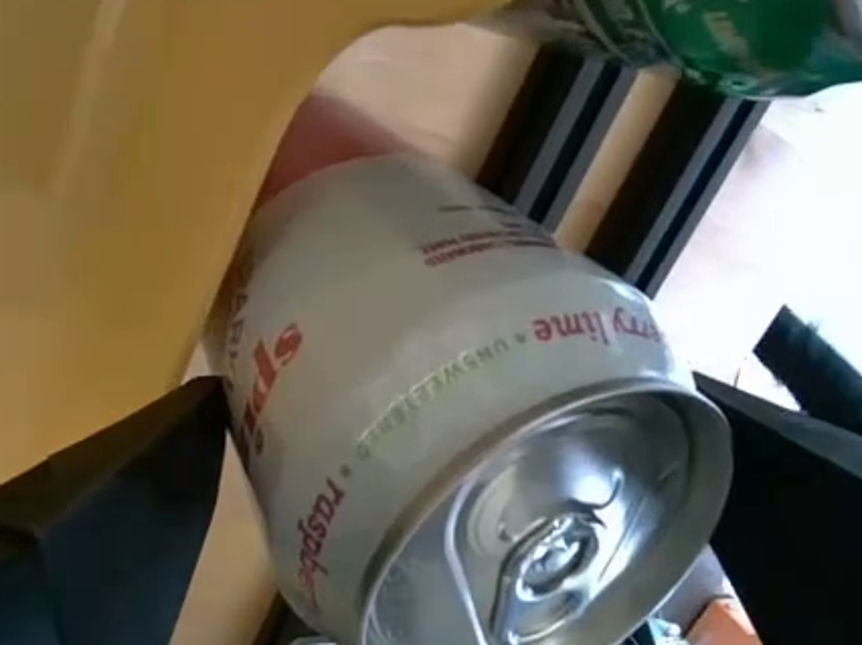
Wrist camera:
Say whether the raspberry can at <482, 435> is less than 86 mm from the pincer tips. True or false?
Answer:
true
